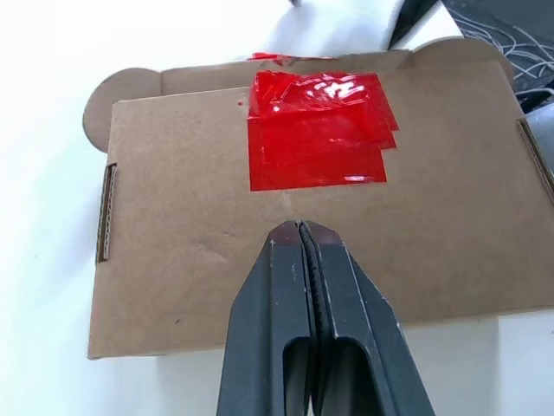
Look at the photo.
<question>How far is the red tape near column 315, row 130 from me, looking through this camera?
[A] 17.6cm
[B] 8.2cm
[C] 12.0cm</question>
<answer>[C]</answer>
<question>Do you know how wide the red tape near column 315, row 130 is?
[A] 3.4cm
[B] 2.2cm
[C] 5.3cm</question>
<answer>[C]</answer>
